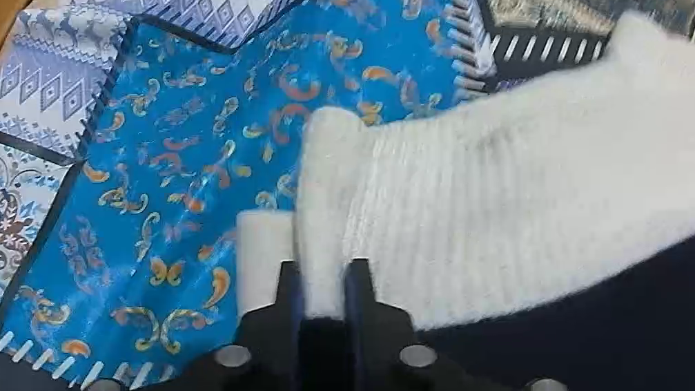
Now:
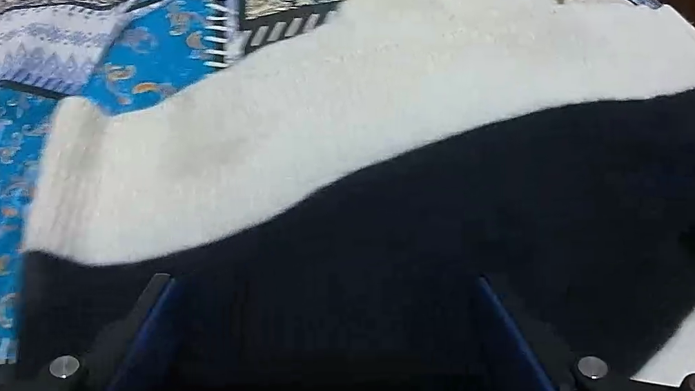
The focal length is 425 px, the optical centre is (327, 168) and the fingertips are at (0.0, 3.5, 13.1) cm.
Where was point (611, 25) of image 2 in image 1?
out of view
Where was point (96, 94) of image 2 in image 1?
[319, 71]
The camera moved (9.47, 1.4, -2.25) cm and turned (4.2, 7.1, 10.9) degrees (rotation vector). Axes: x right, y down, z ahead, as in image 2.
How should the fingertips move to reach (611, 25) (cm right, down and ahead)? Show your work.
Same point in image 1: out of view, so can't triangulate
Depth by eye ≈ 20.5 cm
Right of the camera ≈ 17.3 cm
Down from the camera ≈ -8.7 cm
From the fingertips = (right, down, depth) − fingertips = (17.3, -8.7, 20.5) − (0.0, 3.5, 13.1) = (17.3, -12.2, 7.4) cm
Between the fingers? no
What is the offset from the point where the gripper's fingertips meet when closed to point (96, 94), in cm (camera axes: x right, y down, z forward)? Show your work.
Same point in image 1: (319, 71)
Lens distortion: too large to triangulate
Depth by eye ≈ 21.1 cm
Right of the camera ≈ -13.0 cm
Down from the camera ≈ -4.1 cm
From the fingertips = (right, down, depth) − fingertips = (-13.0, -4.1, 21.1) − (0.0, 3.5, 13.1) = (-13.0, -7.6, 8.0) cm
Between the fingers? no
